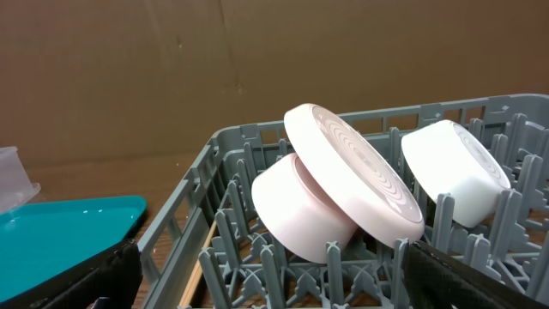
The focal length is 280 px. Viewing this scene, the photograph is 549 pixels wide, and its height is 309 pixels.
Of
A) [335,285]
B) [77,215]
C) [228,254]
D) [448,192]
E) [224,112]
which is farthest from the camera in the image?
[224,112]

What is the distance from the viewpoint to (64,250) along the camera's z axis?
1.317ft

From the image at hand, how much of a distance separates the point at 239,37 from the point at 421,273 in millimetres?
537

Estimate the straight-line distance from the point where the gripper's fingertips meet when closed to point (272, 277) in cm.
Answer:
15.0

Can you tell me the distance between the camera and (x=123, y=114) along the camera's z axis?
64.6cm

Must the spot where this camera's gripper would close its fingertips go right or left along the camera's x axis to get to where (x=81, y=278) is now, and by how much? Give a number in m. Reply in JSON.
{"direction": "left", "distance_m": 0.046}

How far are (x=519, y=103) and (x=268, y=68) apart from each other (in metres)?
0.409

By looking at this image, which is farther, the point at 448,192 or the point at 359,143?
the point at 359,143

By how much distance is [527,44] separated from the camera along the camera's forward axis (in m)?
0.486

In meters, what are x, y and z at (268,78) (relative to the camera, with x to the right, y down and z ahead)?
(-0.006, -0.153, 0.568)

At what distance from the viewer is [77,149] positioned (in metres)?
0.710

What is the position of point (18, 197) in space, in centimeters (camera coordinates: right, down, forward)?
(-51.7, 9.1, 56.3)

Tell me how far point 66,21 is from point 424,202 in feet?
2.371

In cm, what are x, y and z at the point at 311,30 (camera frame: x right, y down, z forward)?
(7.5, -23.0, 51.9)

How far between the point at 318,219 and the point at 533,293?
175 mm

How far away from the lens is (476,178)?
0.251 meters

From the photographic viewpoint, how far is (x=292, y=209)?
24.4 cm

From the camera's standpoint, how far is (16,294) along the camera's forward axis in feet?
1.113

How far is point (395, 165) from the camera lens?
41.9 cm

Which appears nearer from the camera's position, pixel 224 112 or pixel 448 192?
pixel 448 192

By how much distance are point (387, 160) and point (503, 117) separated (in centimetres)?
17.5

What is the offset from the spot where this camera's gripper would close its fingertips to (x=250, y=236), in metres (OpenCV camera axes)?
(-0.026, 0.069, 0.253)

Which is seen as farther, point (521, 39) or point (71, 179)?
point (71, 179)

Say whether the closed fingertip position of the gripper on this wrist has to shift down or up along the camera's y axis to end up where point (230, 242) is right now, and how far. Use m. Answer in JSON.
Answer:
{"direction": "down", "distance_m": 0.057}

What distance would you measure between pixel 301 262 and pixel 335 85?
14.52 inches

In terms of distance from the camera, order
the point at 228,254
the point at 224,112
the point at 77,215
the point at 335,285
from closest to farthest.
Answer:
the point at 335,285
the point at 228,254
the point at 77,215
the point at 224,112

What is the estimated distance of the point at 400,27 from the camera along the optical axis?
0.499 m
